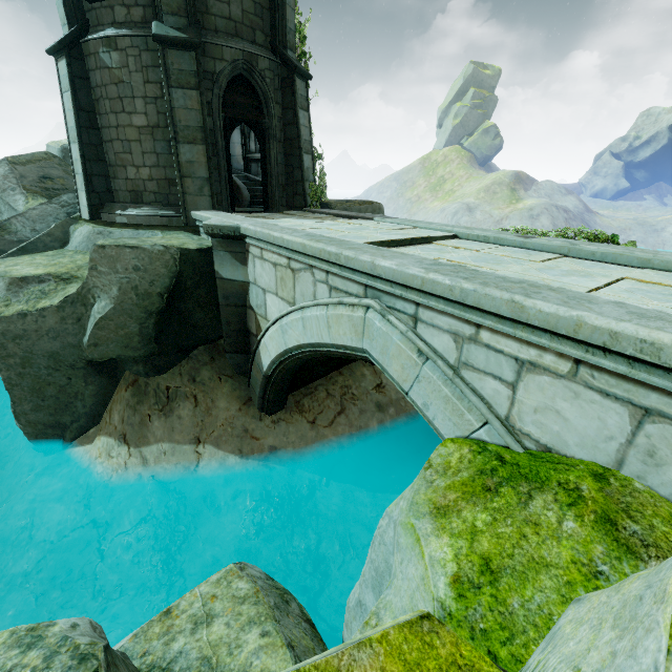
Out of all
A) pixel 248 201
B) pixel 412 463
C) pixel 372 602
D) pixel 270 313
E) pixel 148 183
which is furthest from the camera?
pixel 248 201

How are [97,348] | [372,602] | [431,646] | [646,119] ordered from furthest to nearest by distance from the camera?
1. [646,119]
2. [97,348]
3. [372,602]
4. [431,646]

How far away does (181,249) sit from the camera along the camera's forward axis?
7129mm

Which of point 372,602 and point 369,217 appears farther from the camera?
point 369,217

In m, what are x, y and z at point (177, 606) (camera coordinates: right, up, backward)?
(-1.96, -3.35, -4.17)

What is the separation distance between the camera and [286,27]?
9469 mm

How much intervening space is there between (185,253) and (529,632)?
302 inches

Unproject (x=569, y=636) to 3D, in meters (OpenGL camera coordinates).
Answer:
(0.89, -1.14, -1.27)

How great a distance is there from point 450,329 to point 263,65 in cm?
1004

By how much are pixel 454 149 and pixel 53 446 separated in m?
67.4

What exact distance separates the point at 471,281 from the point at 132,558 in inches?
308

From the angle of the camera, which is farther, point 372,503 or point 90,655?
point 372,503

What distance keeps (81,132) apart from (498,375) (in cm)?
1193

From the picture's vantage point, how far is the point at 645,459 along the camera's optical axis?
2.32 metres

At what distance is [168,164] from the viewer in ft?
30.3

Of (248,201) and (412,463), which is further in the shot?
(248,201)

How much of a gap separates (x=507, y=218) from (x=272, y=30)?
37.4 m

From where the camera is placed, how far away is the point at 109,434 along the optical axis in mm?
7746

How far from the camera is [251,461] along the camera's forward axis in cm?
782

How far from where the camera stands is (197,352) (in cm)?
852

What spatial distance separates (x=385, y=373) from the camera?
13.8 ft

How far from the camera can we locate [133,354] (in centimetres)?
766

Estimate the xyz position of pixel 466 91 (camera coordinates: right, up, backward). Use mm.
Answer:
(23356, 43616, -60031)
